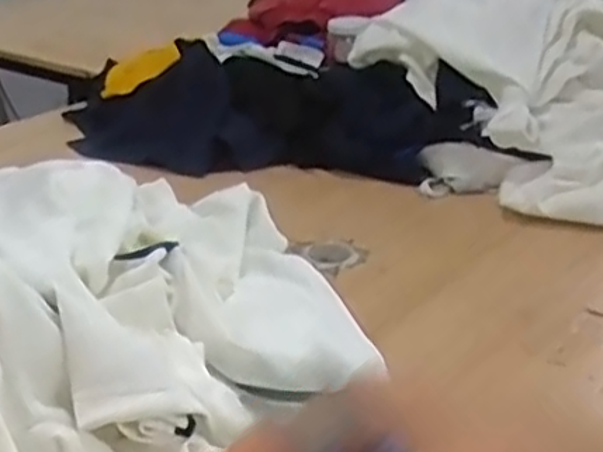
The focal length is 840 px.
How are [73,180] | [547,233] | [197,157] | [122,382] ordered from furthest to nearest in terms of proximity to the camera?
[197,157]
[547,233]
[73,180]
[122,382]

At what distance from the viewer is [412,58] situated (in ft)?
3.967

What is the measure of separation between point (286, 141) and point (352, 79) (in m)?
0.161

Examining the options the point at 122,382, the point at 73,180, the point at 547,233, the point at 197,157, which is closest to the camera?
the point at 122,382

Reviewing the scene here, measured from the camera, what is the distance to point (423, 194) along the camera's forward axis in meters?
1.134

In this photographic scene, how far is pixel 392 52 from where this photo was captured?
1.235m

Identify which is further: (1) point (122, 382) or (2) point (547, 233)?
(2) point (547, 233)

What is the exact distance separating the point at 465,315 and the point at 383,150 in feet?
1.304

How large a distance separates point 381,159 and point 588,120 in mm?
273

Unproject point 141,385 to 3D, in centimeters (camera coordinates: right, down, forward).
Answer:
(-11.4, 11.3, 59.6)

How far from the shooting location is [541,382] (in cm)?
77.0

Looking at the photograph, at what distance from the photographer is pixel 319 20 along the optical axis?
174.5cm

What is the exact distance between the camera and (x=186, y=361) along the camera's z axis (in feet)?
2.215

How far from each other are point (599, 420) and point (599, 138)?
0.468 m

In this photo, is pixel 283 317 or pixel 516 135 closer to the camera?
pixel 283 317

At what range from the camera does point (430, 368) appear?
82.4 centimetres

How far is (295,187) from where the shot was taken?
1.197 metres

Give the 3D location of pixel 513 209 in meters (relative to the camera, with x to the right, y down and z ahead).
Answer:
(0.265, -0.020, 1.056)

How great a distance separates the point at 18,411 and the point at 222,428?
142 mm

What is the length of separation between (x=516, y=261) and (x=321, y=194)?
11.31 inches

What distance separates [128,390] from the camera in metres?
0.592

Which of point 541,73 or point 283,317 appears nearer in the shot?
point 283,317

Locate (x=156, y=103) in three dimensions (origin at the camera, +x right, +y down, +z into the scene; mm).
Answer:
(-231, -197, 1342)
